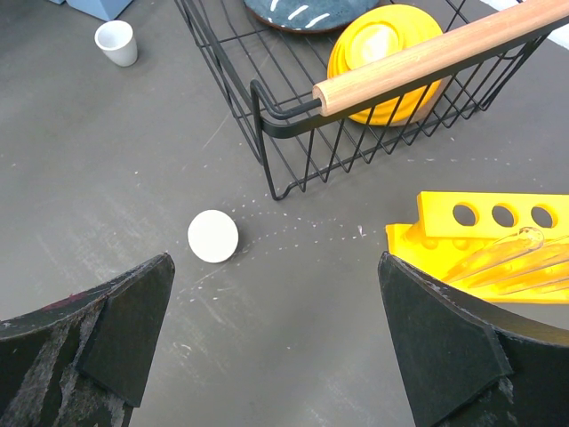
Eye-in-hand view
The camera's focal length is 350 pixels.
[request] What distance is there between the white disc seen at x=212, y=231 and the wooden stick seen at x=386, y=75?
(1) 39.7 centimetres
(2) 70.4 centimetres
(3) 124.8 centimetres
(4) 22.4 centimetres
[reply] 4
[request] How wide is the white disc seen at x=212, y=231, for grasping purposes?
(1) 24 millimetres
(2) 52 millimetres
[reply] 2
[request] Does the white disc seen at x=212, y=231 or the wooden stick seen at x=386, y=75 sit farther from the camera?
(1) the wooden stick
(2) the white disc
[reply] 2
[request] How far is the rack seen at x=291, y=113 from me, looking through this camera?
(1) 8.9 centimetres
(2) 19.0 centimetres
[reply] 2
